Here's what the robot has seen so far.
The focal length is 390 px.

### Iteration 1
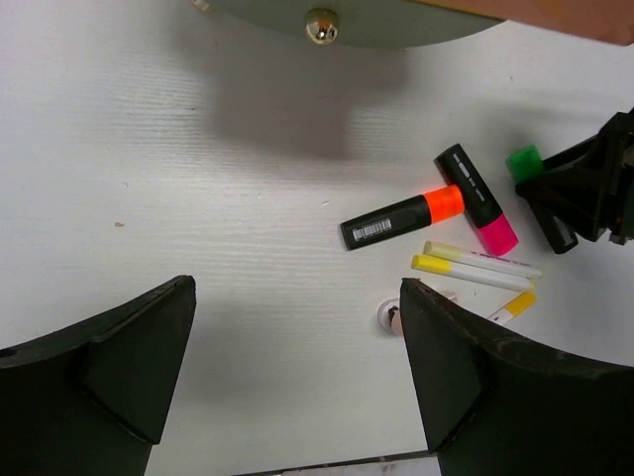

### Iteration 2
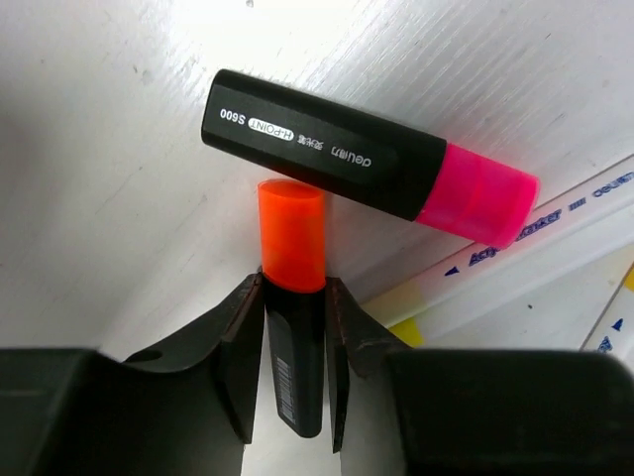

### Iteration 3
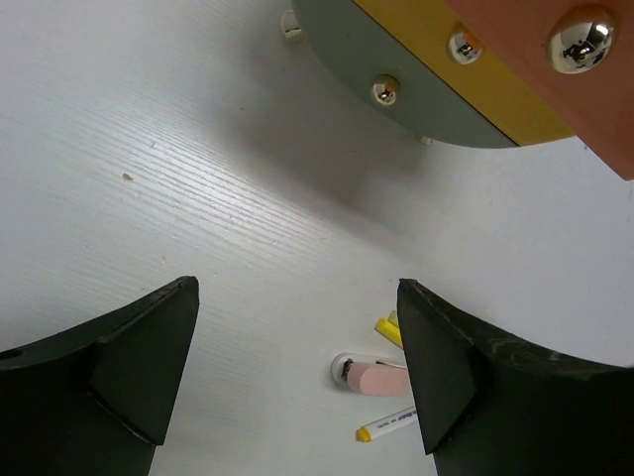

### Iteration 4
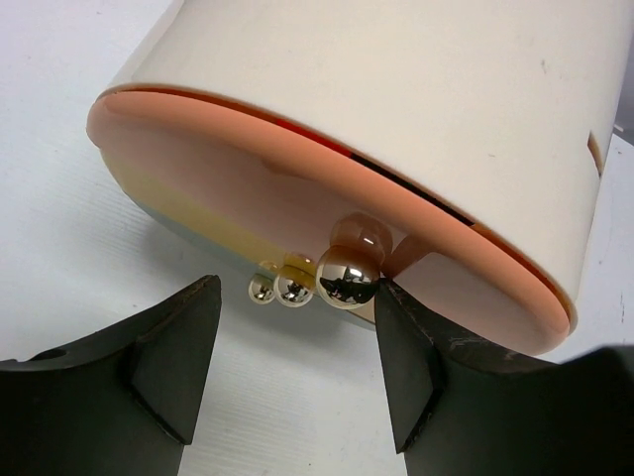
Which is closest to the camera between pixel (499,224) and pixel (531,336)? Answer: Pixel (499,224)
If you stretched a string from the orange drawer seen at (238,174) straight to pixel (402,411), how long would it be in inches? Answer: ~3.2 inches
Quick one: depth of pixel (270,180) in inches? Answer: ~4.5 inches
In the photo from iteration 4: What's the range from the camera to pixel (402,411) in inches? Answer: ~4.0 inches
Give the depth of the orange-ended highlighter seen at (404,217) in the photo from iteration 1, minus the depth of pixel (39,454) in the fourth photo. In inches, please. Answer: 10.4 inches
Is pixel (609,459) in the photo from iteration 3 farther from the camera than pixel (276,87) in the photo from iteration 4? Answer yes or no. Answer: No
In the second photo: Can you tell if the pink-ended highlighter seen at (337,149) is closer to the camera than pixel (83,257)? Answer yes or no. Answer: Yes
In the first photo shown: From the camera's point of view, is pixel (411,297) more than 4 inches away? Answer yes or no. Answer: Yes
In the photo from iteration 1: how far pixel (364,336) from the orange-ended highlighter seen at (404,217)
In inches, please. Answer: ~4.2 inches
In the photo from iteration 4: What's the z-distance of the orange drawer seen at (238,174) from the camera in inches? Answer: ~4.7 inches
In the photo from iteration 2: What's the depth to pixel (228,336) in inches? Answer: ~3.4 inches
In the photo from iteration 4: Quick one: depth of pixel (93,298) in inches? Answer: ~11.8 inches
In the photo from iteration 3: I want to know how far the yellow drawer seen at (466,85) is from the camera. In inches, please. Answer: ~10.3 inches
